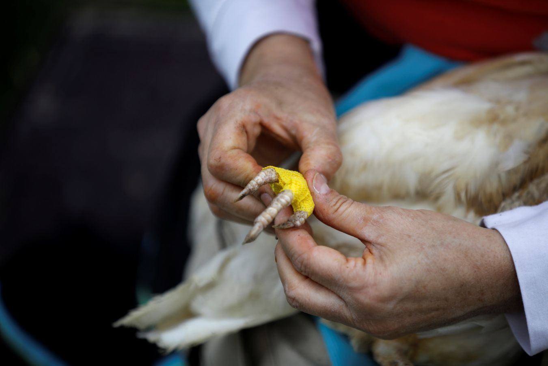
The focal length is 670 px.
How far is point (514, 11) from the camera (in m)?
0.492
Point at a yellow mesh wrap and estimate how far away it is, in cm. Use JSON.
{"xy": [295, 188], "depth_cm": 35.8}
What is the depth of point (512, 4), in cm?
48.4
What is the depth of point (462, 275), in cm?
35.7
